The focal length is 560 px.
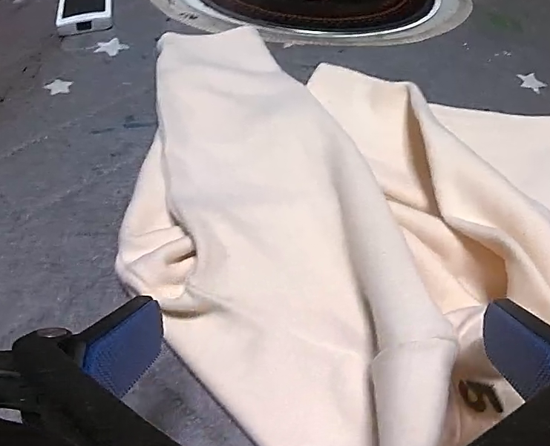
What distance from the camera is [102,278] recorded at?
24.3 cm

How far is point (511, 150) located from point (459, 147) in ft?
0.223

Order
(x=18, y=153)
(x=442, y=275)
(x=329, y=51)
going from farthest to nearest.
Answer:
(x=329, y=51) → (x=18, y=153) → (x=442, y=275)

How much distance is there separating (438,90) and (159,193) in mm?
207

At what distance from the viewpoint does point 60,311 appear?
0.230m

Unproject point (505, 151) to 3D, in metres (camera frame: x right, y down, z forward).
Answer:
(0.135, -0.041, 0.303)

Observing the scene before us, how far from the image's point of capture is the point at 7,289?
23.5 cm

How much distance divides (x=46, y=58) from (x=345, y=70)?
218 millimetres

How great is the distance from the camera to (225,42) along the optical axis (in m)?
0.356

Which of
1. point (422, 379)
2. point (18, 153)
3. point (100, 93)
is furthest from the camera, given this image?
point (100, 93)

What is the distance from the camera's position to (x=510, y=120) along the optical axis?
0.324m

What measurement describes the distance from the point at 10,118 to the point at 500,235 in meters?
0.291

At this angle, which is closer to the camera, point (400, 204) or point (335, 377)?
point (335, 377)

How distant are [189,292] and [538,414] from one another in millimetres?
171

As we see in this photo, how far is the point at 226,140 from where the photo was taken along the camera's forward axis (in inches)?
11.33

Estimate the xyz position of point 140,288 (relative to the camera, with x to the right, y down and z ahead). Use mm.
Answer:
(-56, 28, 226)

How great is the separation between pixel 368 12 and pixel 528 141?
0.200m

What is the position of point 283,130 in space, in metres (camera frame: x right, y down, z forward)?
(0.004, -0.049, 0.288)

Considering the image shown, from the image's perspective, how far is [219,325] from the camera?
0.728 feet

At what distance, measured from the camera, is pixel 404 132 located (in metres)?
0.296

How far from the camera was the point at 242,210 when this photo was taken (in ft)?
0.819

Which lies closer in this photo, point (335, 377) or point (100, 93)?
point (335, 377)

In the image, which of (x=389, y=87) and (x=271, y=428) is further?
(x=389, y=87)
